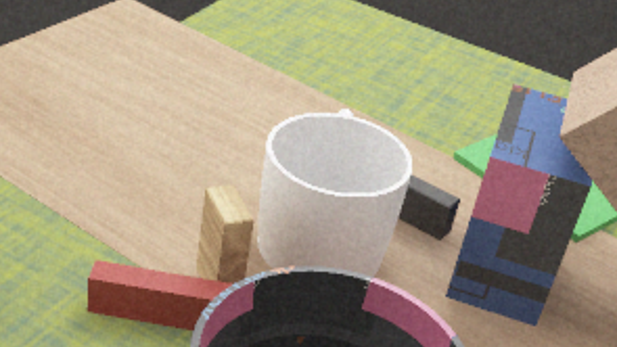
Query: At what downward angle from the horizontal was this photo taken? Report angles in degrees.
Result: 34
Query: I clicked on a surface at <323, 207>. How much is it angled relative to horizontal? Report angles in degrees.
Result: 89
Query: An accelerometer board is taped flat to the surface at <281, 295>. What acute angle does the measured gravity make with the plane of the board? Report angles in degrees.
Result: 7
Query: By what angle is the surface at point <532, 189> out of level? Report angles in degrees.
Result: 90
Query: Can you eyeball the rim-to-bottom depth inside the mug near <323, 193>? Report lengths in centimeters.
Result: 6.2
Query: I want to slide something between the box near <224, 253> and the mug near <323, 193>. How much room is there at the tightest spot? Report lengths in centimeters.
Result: 2.1
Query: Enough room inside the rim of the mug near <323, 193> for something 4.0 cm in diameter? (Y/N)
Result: Y
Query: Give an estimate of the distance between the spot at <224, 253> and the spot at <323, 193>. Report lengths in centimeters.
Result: 5.8
